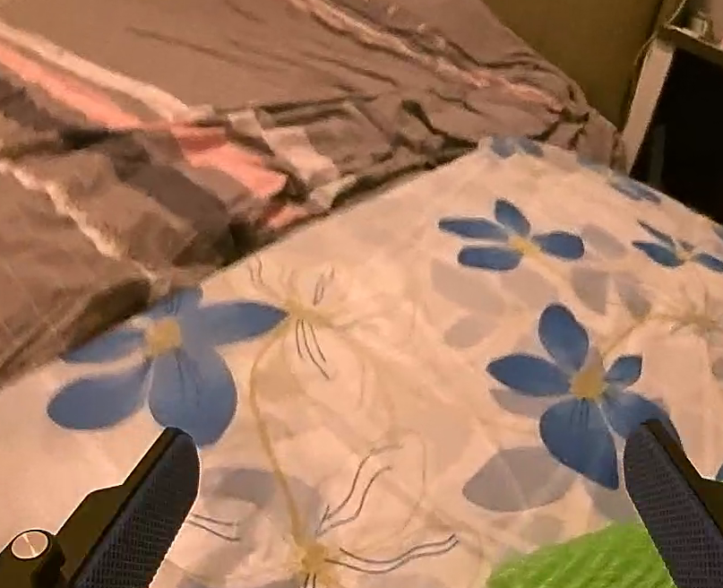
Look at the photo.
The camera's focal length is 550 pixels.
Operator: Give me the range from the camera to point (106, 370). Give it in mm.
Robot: 201 mm.
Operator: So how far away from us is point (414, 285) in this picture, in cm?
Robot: 28.8 cm.
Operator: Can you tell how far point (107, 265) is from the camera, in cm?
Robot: 42.6 cm.
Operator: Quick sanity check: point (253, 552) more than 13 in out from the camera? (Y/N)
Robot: N.
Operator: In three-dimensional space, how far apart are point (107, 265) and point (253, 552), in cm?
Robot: 34.2 cm.
